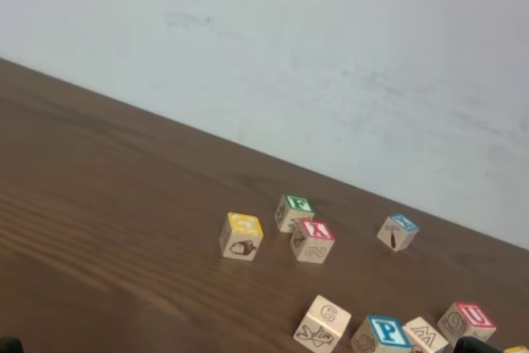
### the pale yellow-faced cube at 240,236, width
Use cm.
~3.6 cm

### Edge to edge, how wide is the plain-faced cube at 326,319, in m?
~0.028 m

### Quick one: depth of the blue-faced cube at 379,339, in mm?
~323 mm

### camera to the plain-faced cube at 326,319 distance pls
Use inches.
~12.7 in

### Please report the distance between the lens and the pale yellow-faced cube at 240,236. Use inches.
~15.2 in

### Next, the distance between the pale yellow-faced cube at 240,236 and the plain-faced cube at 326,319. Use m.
~0.107 m

